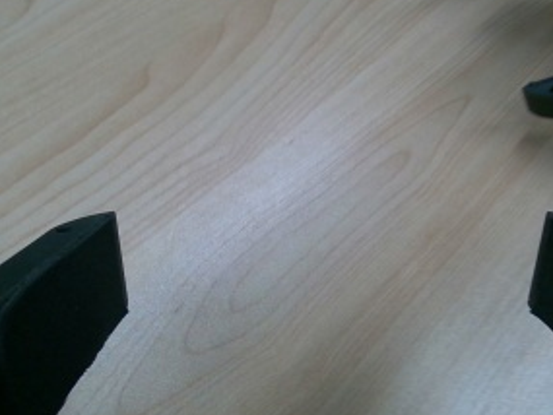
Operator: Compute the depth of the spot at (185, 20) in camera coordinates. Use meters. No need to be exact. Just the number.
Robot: 0.24
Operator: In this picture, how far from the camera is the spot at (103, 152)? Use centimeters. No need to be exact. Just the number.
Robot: 19
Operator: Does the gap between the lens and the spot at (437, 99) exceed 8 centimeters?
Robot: Yes
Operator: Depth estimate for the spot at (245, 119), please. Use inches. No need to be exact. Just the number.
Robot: 8
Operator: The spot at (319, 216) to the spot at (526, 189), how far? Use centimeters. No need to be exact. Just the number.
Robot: 9
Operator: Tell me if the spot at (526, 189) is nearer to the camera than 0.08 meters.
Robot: No
